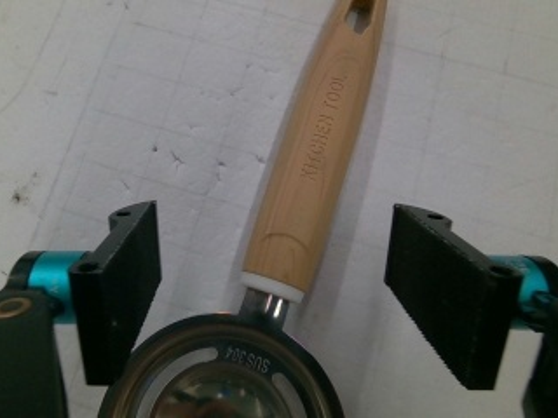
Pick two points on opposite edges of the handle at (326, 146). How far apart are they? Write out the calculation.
True size ≈ 2.2 cm
Endpoints: (285, 133), (350, 154)
Size in pixels = √((350 − 285)² + (154 − 133)²) = 68 px
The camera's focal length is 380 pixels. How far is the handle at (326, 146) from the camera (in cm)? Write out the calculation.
Depth = focal length × true size ÷ size in pixels = 380 × 2.2 ÷ 68 = 12.3 cm
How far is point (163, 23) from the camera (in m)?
0.149
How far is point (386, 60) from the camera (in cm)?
14.5
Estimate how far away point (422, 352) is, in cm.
12.5
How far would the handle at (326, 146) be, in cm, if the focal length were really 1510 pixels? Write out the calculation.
Depth = focal length × true size ÷ size in pixels = 1510 × 2.2 ÷ 68 = 48.9 cm
